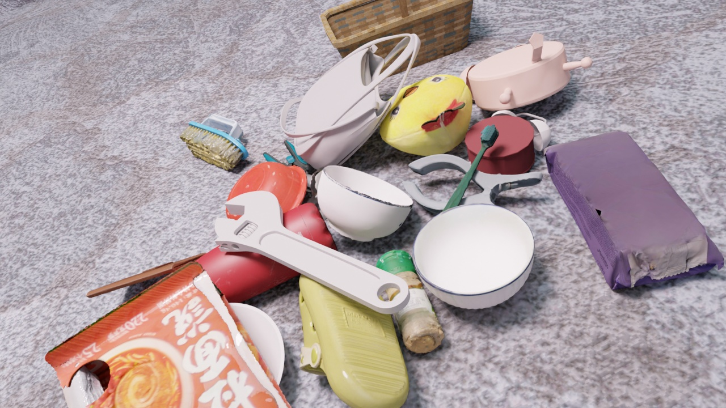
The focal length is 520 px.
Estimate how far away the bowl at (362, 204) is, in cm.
61.8
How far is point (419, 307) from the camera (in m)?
0.510
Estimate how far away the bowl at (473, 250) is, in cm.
52.6
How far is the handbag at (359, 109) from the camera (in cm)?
74.2
